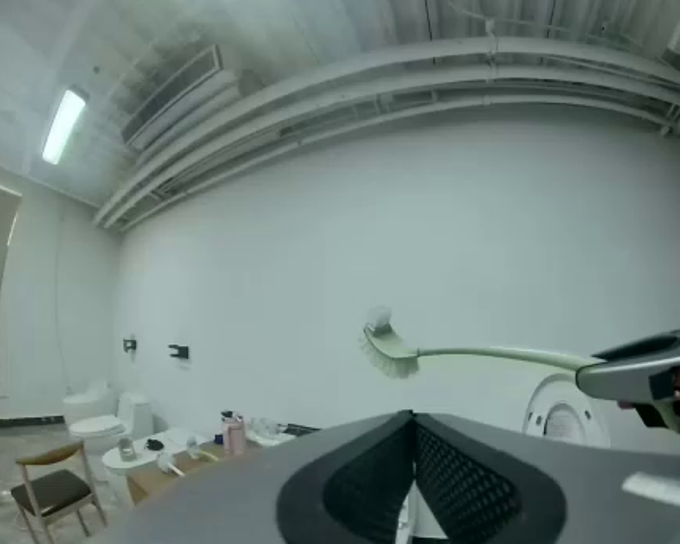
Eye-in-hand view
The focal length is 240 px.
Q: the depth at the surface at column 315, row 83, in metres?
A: 1.210
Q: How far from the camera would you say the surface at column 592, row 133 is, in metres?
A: 0.866
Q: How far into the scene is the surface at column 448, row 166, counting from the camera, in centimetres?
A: 123.0
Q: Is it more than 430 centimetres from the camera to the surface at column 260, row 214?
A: No
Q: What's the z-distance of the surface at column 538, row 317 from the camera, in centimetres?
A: 83.3
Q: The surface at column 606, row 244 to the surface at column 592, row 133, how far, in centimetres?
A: 80.1
